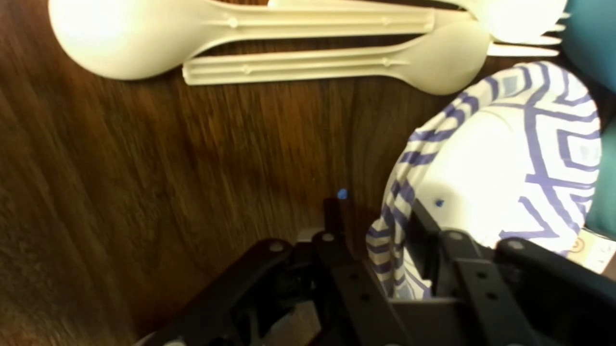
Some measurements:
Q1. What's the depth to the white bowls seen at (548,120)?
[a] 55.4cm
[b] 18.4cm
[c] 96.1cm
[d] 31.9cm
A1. [b] 18.4cm

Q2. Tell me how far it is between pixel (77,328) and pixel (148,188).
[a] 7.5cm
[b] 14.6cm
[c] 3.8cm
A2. [a] 7.5cm

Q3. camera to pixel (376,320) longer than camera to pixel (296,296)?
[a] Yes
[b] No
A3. [b] No

